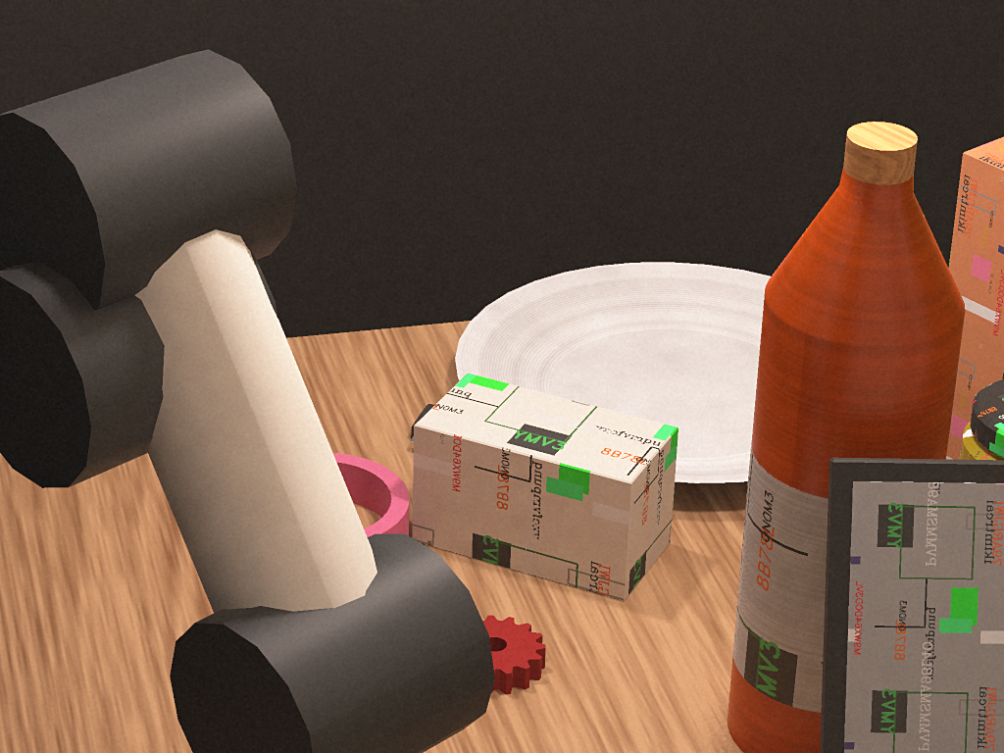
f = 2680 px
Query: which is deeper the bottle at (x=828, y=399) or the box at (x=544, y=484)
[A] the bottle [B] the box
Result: B
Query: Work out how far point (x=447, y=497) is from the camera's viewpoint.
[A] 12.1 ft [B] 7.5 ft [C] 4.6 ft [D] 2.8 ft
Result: C
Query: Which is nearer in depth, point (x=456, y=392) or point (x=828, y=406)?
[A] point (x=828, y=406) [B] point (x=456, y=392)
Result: A
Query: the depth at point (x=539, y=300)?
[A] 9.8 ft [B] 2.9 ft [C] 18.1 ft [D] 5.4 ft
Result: D
